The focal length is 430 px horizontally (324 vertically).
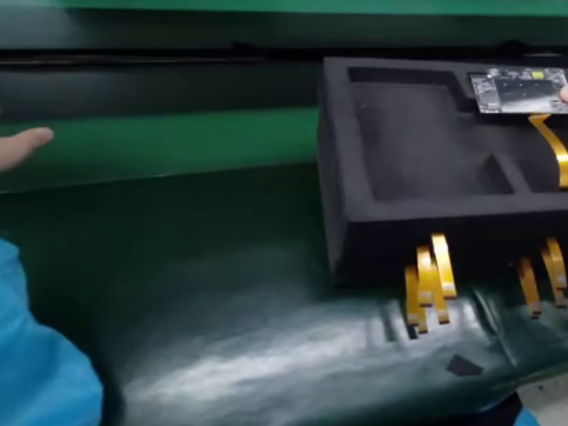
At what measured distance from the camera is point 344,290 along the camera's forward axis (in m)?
0.432

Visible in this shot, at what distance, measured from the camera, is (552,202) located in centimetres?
26.7

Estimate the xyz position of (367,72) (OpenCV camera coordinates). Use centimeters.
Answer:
(7.5, -17.1, 36.8)

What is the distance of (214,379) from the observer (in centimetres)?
38.9

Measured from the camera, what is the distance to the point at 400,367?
39.2 centimetres

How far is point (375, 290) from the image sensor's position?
43.7 cm

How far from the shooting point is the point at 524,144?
32.6 centimetres

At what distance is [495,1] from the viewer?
2.672ft

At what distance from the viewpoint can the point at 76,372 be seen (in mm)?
372

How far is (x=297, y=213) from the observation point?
47.6 centimetres
